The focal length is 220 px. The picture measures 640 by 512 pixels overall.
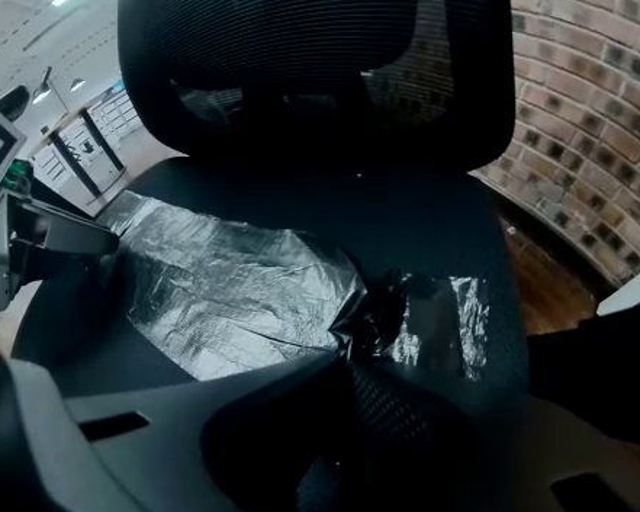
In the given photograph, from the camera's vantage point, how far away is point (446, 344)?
0.11 metres

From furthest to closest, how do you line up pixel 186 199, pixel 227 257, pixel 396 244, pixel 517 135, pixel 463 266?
pixel 517 135
pixel 186 199
pixel 227 257
pixel 396 244
pixel 463 266

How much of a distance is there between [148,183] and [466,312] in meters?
0.39

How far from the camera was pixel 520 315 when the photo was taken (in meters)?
0.09

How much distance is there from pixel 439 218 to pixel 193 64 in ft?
0.99

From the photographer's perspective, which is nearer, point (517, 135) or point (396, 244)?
point (396, 244)

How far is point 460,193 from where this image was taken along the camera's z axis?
0.16 m

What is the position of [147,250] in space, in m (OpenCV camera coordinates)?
(-0.163, -0.004, 0.180)

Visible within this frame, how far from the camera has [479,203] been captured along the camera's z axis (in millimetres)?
149

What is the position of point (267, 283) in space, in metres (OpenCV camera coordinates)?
(-0.036, 0.019, 0.151)

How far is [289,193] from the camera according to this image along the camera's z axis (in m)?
0.20

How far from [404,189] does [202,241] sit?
179 mm

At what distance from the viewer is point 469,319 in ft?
0.37

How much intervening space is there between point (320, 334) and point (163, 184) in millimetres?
280

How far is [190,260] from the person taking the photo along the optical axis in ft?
0.54

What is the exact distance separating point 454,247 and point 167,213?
0.27 metres

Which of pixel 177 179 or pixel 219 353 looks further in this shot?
pixel 177 179

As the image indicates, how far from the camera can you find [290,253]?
15.6 cm

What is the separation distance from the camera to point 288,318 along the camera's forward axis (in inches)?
5.48

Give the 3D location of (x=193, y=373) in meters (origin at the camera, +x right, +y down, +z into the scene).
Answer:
(-0.083, 0.077, 0.125)

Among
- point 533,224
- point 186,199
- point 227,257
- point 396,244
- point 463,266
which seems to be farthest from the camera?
point 533,224

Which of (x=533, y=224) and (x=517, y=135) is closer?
(x=517, y=135)
